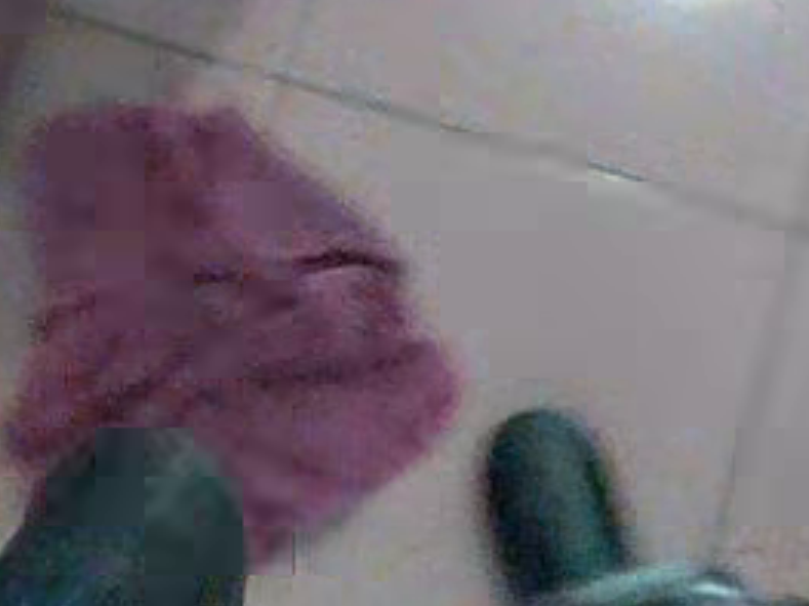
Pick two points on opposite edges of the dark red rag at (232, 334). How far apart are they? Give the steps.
Physical span ~ 22.5 cm
Endpoints: (31, 318), (445, 351)
Span in the image = sqrt((445 - 31)**2 + (351 - 318)**2) = 415 px
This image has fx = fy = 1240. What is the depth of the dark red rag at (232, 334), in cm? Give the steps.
Distance = focal length * physical span / span in the image = 1240 * 22.5 / 415 = 67.2 cm
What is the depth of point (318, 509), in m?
0.674
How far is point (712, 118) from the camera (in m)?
0.676
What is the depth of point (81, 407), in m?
0.659
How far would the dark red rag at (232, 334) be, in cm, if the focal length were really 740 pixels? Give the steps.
Distance = focal length * physical span / span in the image = 740 * 22.5 / 415 = 40.1 cm
